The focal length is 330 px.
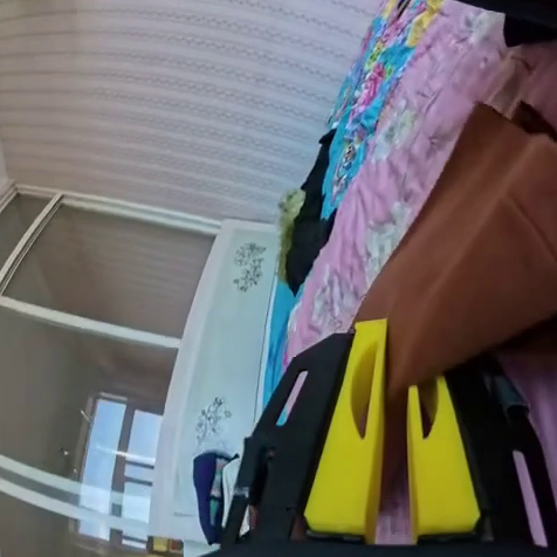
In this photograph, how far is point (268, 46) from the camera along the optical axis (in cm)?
153.5

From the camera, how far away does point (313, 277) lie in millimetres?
951

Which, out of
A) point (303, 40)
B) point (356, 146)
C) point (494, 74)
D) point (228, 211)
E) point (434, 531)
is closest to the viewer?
point (434, 531)

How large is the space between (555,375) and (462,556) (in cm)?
15.5

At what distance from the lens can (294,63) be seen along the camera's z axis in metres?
1.589

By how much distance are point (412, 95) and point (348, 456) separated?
1.886 feet

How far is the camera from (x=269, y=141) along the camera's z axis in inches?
76.29

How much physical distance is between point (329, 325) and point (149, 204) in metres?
2.072

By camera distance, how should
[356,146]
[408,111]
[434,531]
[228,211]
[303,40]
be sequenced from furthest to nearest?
[228,211] → [303,40] → [356,146] → [408,111] → [434,531]

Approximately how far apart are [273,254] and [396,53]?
1.541 metres

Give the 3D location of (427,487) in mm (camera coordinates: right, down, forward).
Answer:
(28, 44, 54)

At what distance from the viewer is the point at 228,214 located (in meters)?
2.366

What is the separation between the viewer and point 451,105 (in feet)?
1.111

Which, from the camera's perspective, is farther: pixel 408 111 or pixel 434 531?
pixel 408 111

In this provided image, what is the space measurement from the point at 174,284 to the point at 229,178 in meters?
0.848

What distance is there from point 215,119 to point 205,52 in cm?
40.2

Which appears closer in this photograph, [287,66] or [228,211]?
[287,66]

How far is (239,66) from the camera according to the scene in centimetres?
163.0

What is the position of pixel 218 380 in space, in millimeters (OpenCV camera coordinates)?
(-323, 500, 1645)

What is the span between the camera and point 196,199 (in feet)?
7.544

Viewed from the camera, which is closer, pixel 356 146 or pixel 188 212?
pixel 356 146

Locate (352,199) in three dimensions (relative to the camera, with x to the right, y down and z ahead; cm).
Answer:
(15.2, -17.2, 69.2)

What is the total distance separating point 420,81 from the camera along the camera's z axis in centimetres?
45.7
